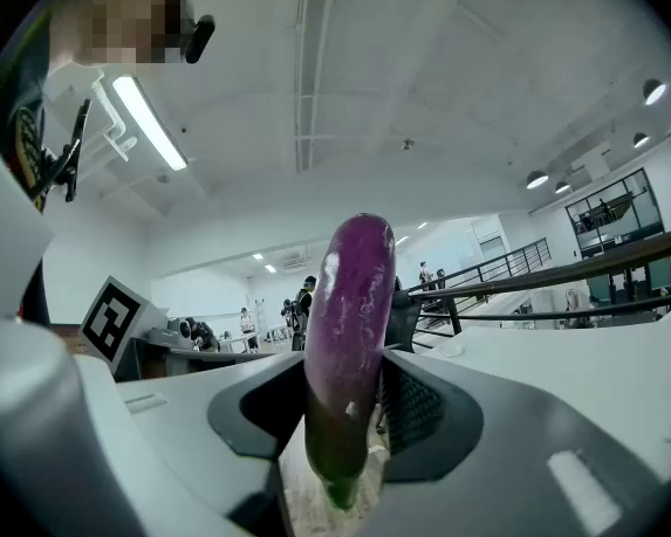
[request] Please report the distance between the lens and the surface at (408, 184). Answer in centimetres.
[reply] That's 308.8 centimetres.
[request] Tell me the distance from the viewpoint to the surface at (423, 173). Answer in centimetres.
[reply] The surface at (423, 173) sits about 313.4 centimetres away.
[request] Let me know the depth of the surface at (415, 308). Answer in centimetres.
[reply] Depth: 158.1 centimetres.
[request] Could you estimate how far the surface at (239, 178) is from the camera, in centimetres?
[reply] It's 271.7 centimetres away.
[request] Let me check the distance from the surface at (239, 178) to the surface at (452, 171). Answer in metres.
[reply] Looks like 4.425 metres.
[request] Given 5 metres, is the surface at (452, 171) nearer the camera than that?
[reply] yep
